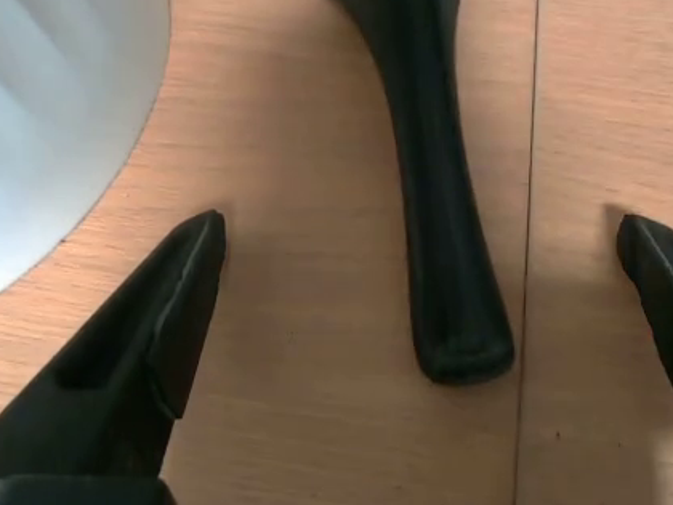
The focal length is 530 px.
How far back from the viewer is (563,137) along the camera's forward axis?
0.14m

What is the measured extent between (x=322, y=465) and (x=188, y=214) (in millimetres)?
71

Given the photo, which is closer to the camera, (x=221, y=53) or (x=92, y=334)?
(x=92, y=334)

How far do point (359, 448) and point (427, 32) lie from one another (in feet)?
0.34

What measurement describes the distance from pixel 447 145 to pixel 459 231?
0.02 metres

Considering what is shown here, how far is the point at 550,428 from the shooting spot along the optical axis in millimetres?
119

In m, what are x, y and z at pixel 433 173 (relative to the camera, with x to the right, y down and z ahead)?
(0.024, -0.019, 0.125)

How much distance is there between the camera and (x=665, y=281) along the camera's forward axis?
10.0 centimetres

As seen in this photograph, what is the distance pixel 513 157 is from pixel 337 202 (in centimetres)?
4.8

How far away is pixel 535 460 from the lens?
0.12m

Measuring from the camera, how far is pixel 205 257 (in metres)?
0.12

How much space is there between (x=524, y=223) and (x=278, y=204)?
64mm

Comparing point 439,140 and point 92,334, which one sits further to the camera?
point 439,140

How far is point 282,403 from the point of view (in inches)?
4.98

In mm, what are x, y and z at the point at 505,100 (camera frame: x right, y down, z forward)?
(47, -42, 141)

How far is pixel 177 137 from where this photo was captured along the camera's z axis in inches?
5.79

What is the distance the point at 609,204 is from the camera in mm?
132

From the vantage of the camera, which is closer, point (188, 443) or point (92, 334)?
point (92, 334)

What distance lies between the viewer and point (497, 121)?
140 millimetres

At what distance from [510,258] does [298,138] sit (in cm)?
6.5

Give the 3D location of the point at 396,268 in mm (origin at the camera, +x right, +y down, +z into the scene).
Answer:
(15, 4, 133)
